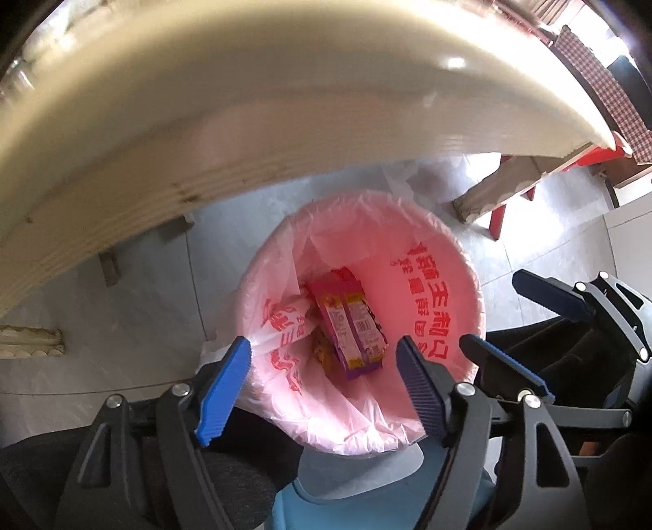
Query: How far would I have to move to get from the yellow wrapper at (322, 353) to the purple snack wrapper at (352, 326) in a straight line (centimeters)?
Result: 6.4
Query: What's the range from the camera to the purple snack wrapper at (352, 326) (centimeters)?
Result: 38.8
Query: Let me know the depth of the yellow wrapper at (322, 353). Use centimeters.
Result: 36.7
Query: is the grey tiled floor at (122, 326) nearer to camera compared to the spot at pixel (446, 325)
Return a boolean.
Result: False
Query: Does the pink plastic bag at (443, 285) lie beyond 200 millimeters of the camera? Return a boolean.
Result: True
